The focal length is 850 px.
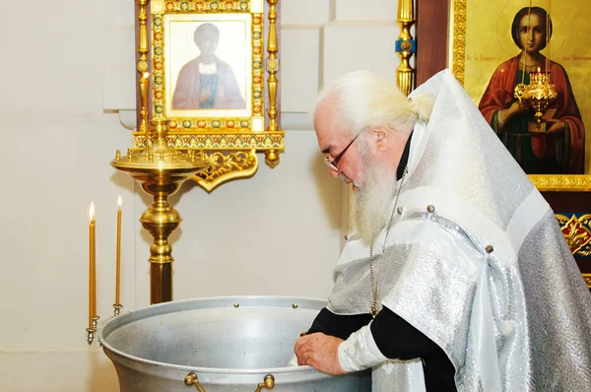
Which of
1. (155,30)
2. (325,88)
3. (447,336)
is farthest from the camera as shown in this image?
(155,30)

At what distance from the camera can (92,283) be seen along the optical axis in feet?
6.73

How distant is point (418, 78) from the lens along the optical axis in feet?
10.7

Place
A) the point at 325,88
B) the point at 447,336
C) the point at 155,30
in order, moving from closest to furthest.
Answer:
the point at 447,336 < the point at 325,88 < the point at 155,30

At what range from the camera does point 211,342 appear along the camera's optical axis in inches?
90.4

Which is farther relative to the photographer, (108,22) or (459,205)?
(108,22)

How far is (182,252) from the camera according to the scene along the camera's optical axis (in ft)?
11.8

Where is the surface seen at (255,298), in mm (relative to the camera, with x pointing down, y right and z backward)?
(280, -109, -2299)

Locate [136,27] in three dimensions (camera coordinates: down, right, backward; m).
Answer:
(-0.67, -0.63, -3.34)

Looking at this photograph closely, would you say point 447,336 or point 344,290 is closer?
point 447,336

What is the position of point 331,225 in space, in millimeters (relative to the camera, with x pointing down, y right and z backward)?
(123, 153, -3588)

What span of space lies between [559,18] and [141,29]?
1599 millimetres

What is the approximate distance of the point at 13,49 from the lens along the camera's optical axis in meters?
3.49

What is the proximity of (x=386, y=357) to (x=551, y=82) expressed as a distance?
1.73 metres

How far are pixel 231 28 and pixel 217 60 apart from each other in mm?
140

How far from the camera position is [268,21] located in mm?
3326

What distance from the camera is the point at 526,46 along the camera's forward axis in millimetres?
3172

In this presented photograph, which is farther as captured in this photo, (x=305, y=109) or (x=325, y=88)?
(x=305, y=109)

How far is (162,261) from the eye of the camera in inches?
113

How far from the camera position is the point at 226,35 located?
131 inches

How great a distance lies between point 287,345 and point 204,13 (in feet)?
5.08

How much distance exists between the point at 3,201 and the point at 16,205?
6 cm

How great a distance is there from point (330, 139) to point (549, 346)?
2.32 feet
